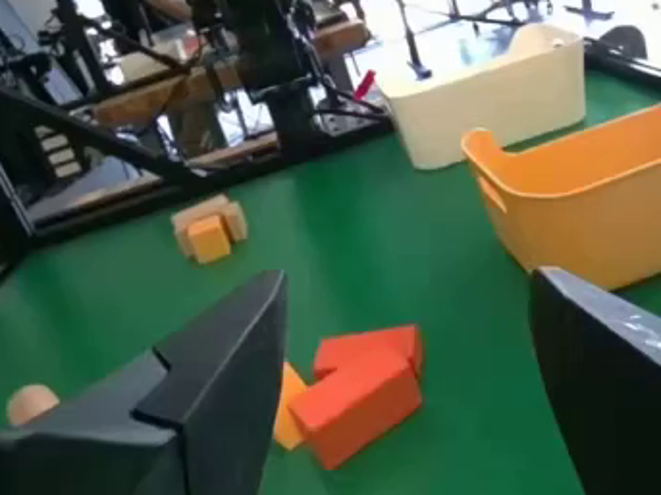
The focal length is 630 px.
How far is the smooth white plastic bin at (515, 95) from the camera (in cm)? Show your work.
Actual span ≈ 18.1 cm
Opposite edges: (397, 125), (583, 63)
Span in pixels = √((583 − 397)² + (125 − 63)²) = 196 px
Depth = focal length × actual span / span in pixels = 630 × 18.1 / 196 = 58.2 cm
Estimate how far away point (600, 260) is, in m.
0.340
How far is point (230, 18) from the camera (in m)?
0.615
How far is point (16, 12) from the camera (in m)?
3.723
